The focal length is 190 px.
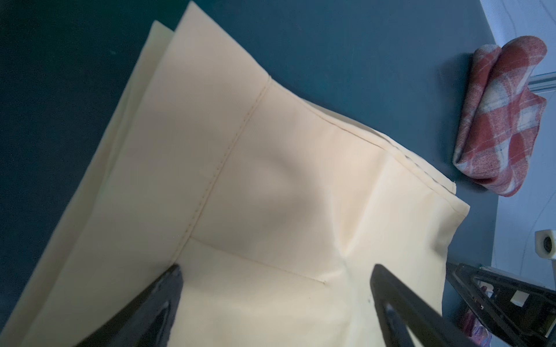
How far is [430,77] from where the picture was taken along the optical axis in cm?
25.0

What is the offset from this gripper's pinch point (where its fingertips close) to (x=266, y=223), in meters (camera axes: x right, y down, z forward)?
(-0.005, -0.017, 0.033)

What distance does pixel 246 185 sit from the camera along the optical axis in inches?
4.69

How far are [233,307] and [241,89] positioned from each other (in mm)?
124

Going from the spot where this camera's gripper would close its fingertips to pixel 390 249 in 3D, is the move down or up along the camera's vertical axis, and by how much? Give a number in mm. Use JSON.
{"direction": "down", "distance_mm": 26}

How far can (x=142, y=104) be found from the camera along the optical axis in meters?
0.091

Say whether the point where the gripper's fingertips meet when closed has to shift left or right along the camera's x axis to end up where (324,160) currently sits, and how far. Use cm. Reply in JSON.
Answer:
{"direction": "right", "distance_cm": 3.8}

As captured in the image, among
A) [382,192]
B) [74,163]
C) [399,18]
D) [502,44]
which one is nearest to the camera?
[74,163]

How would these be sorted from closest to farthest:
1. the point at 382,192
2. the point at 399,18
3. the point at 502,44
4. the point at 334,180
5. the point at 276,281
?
the point at 276,281 < the point at 334,180 < the point at 382,192 < the point at 399,18 < the point at 502,44

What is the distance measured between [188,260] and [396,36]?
26.8cm

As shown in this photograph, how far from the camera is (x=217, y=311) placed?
0.114 meters

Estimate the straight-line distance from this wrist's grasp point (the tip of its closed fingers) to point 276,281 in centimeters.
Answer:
4.4

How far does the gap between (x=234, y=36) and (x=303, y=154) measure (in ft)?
0.261

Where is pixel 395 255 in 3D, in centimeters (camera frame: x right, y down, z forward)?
(12.4, 8.4, 20.1)

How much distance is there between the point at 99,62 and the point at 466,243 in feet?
1.730

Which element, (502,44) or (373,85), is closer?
(373,85)

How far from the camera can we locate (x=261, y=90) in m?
0.121

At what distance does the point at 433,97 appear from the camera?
0.255 metres

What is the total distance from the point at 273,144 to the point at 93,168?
88mm

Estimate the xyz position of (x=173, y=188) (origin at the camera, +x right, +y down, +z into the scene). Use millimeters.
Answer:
(-52, 10, 100)

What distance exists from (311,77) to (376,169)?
9.6 cm

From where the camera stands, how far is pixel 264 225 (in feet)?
0.414

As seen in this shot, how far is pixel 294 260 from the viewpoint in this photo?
0.138 metres

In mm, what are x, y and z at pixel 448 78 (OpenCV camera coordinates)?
(251, -121, 282)

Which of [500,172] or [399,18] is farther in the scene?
[500,172]

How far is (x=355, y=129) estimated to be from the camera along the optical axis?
16.2cm

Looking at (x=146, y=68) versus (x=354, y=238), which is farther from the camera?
(x=354, y=238)
